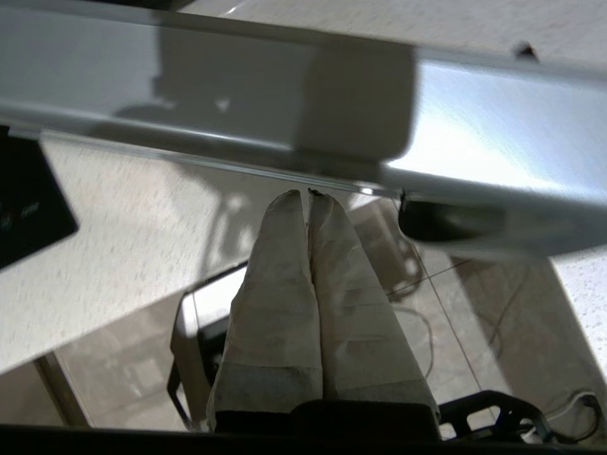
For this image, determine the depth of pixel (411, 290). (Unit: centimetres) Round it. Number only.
120
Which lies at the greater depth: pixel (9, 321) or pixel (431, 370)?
pixel (431, 370)
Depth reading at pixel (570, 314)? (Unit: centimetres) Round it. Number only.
39
